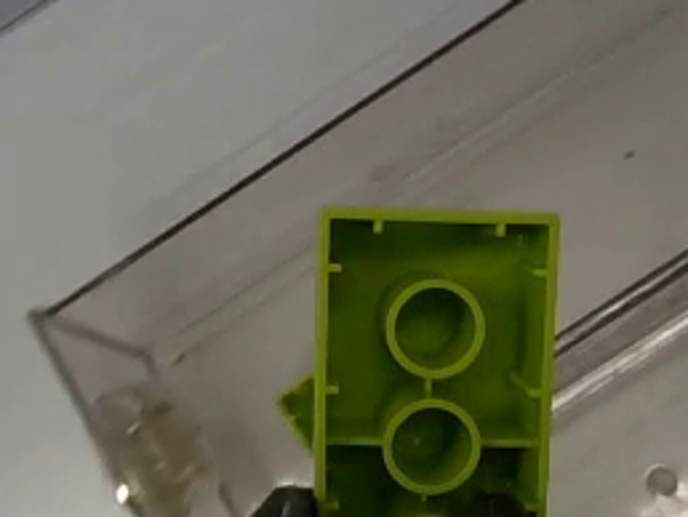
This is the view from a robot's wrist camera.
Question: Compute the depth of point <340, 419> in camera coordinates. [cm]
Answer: 14.0 cm.

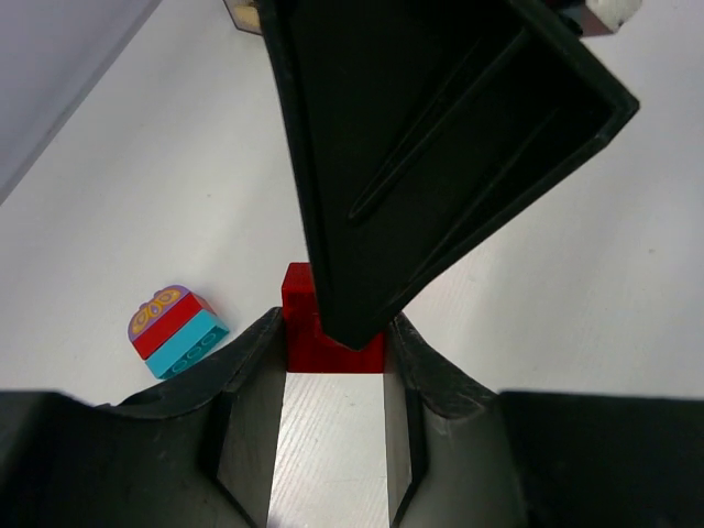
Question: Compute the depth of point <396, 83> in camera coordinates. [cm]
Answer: 7.8 cm.

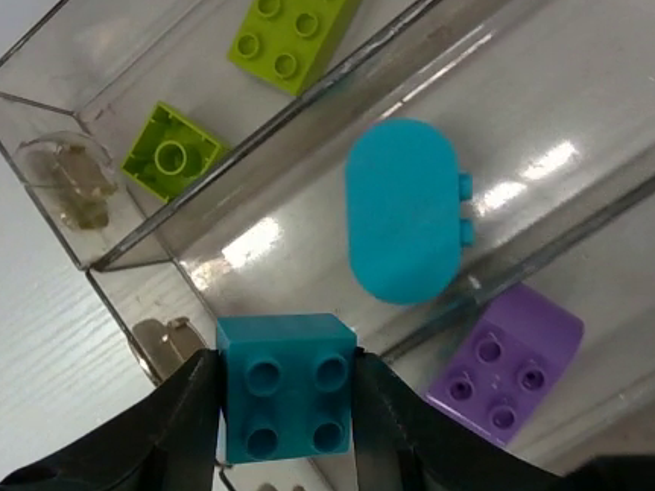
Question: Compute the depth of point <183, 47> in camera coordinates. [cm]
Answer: 25.3 cm.

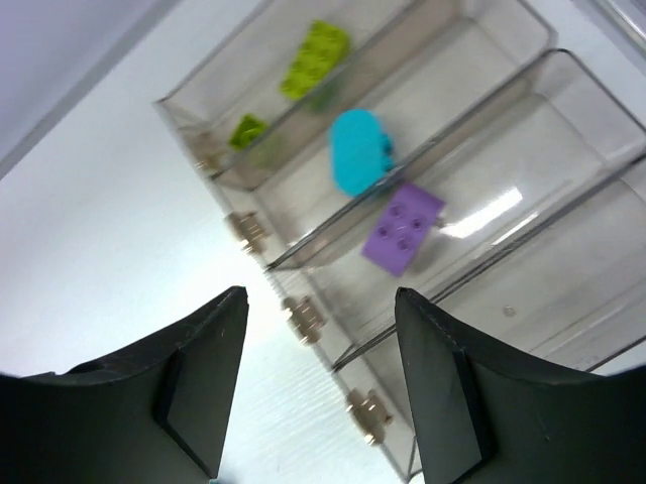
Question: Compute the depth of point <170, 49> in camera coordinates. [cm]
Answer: 37.8 cm.

